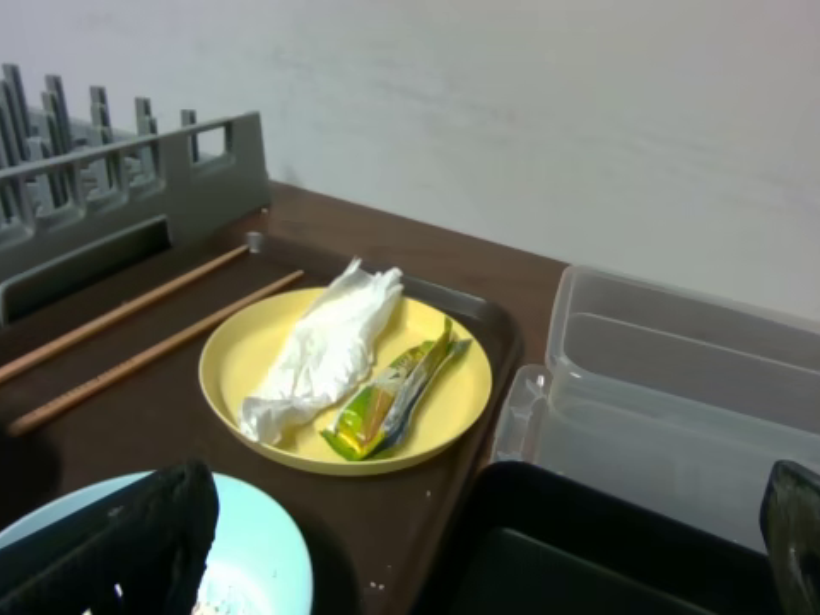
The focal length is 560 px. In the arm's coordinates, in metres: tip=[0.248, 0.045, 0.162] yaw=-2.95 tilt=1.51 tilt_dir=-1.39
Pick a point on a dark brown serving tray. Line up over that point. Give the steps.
Dark brown serving tray: at (374, 518)
Going straight down, the gripper lands: below the picture
Gap right in the picture: about -0.034 m
Gap up in the picture: about 0.135 m
Picture right, in the arm's axes = (cos(yaw), sin(yaw)) = (cos(-2.95), sin(-2.95)) = (-0.982, -0.190)
Picture up, in the arm's axes = (-sin(yaw), cos(yaw)) = (0.190, -0.982)
Move = gap right * picture right + gap up * picture up = -0.034 * (-0.982, -0.190) + 0.135 * (0.190, -0.982) = (0.059, -0.126) m
Target = tip + move = (0.248, 0.045) + (0.059, -0.126) = (0.307, -0.081) m
Length of the move = sqrt(0.059^2 + (-0.126)^2) = 0.139 m
Lined up to begin with (within 0.02 m)? 0.139 >= 0.02, so no
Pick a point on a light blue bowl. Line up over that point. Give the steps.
Light blue bowl: at (257, 581)
Going straight down, the gripper lands: below the picture
Gap right in the picture: about -0.075 m
Gap up in the picture: about 0.082 m
Picture right, in the arm's axes = (cos(yaw), sin(yaw)) = (cos(-2.95), sin(-2.95)) = (-0.982, -0.190)
Picture up, in the arm's axes = (-sin(yaw), cos(yaw)) = (0.190, -0.982)
Move = gap right * picture right + gap up * picture up = -0.075 * (-0.982, -0.190) + 0.082 * (0.190, -0.982) = (0.089, -0.066) m
Target = tip + move = (0.248, 0.045) + (0.089, -0.066) = (0.337, -0.021) m
Length of the move = sqrt(0.089^2 + (-0.066)^2) = 0.111 m
Lined up to begin with (within 0.02 m)? 0.111 >= 0.02, so no
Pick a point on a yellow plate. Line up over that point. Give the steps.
Yellow plate: at (241, 349)
Going straight down, the gripper lands: below the picture
Gap right in the picture: about -0.144 m
Gap up in the picture: about 0.248 m
Picture right, in the arm's axes = (cos(yaw), sin(yaw)) = (cos(-2.95), sin(-2.95)) = (-0.982, -0.190)
Picture up, in the arm's axes = (-sin(yaw), cos(yaw)) = (0.190, -0.982)
Move = gap right * picture right + gap up * picture up = -0.144 * (-0.982, -0.190) + 0.248 * (0.190, -0.982) = (0.189, -0.216) m
Target = tip + move = (0.248, 0.045) + (0.189, -0.216) = (0.437, -0.171) m
Length of the move = sqrt(0.189^2 + (-0.216)^2) = 0.287 m
Lined up to begin with (within 0.02 m)? 0.287 >= 0.02, so no
